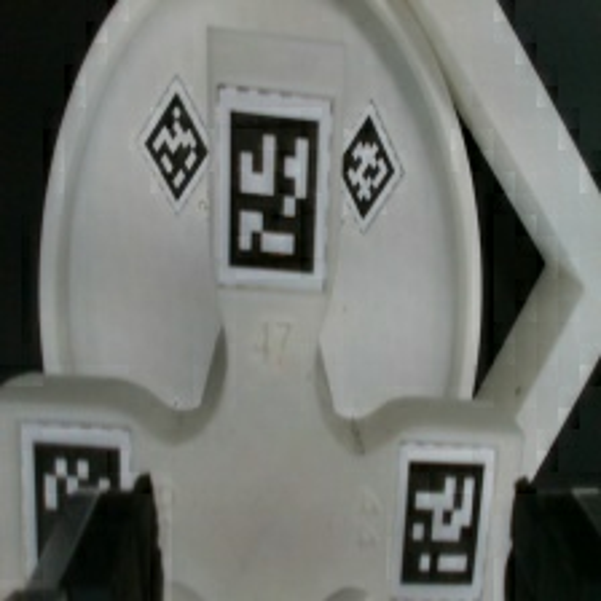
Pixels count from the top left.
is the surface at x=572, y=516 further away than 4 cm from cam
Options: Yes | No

Yes

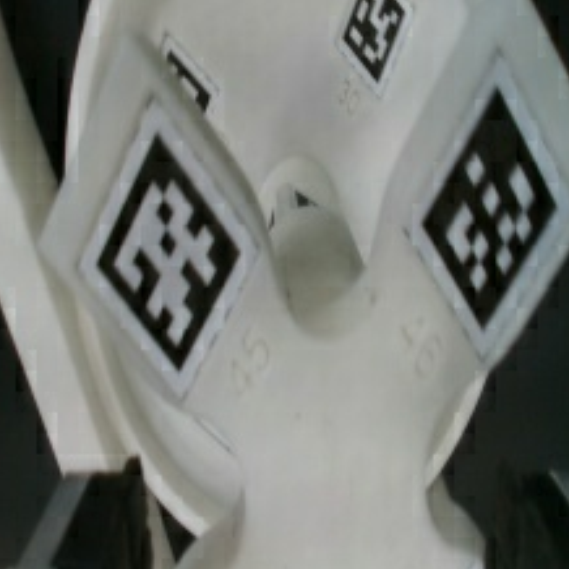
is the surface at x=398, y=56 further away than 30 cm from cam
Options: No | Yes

No

